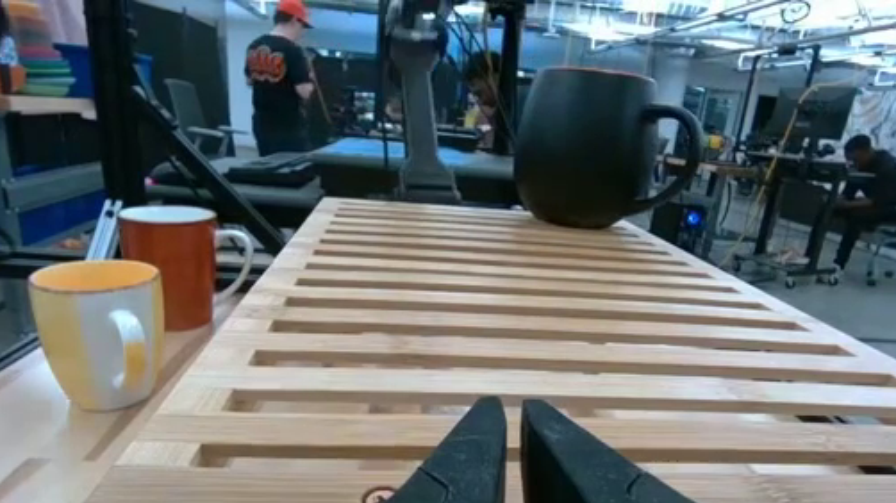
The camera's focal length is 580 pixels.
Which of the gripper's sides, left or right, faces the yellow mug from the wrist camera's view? left
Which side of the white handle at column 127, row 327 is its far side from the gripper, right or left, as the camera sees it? left
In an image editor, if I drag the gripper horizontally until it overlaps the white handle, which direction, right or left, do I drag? left
